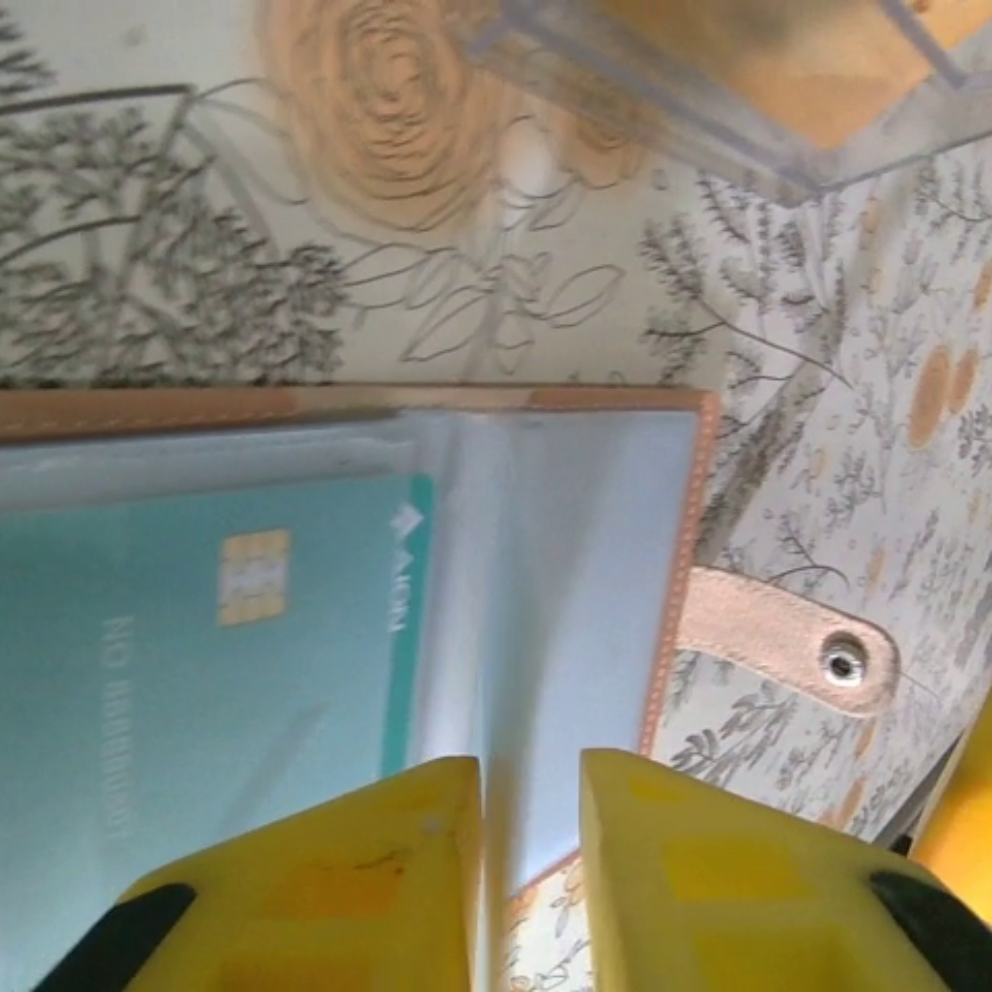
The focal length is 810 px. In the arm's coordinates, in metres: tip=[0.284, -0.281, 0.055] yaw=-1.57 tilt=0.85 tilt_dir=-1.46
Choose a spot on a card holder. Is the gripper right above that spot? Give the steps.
Card holder: pixel (552, 397)
Spot straight below the gripper: (349, 681)
Offset right in the picture ≈ 0.047 m
Offset up in the picture ≈ 0.032 m
Picture right, in the arm's axes = (cos(yaw), sin(yaw)) = (cos(-1.57), sin(-1.57)) = (0.001, -1.000)
Picture up, in the arm's axes = (-sin(yaw), cos(yaw)) = (1.000, 0.001)
Move = offset right × picture right + offset up × picture up = 0.047 × (0.001, -1.000) + 0.032 × (1.000, 0.001) = (0.032, -0.047) m
Goal = tip + move = (0.284, -0.281) + (0.032, -0.047) = (0.316, -0.328) m
Distance to move = √(0.032² + (-0.047)²) = 0.057 m
Lined up (within 0.02 m)? 0.057 ≥ 0.02, so no
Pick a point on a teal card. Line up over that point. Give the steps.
Teal card: pixel (180, 683)
Spot straight below the gripper: (349, 681)
Offset right in the picture ≈ -0.023 m
Offset up in the picture ≈ 0.011 m
Picture right, in the arm's axes = (cos(yaw), sin(yaw)) = (cos(-1.57), sin(-1.57)) = (0.001, -1.000)
Picture up, in the arm's axes = (-sin(yaw), cos(yaw)) = (1.000, 0.001)
Move = offset right × picture right + offset up × picture up = -0.023 × (0.001, -1.000) + 0.011 × (1.000, 0.001) = (0.011, 0.023) m
Goal = tip + move = (0.284, -0.281) + (0.011, 0.023) = (0.295, -0.258) m
Distance to move = √(0.011² + 0.023²) = 0.025 m
Lined up to begin with (within 0.02 m)? 0.025 ≥ 0.02, so no
